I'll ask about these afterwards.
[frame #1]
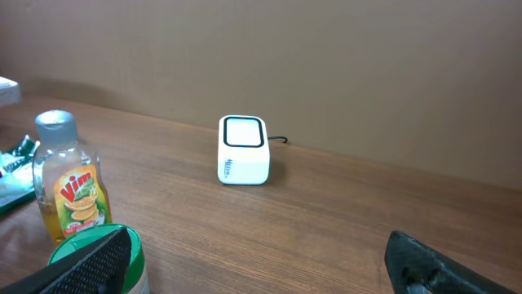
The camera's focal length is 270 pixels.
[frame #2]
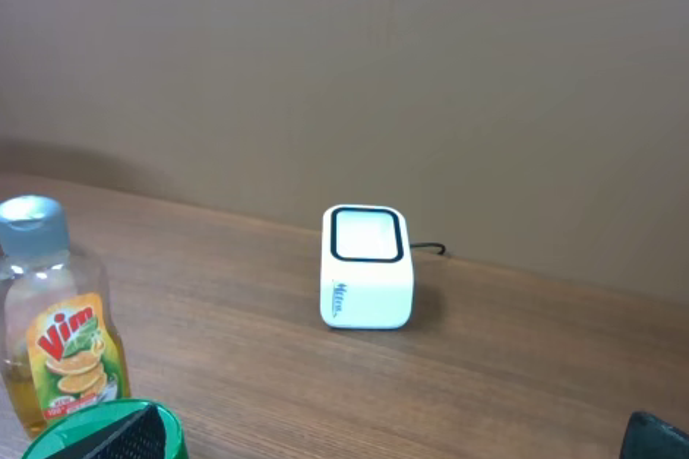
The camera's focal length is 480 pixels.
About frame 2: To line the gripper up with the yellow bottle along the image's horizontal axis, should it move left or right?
left
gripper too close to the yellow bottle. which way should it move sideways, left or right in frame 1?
right
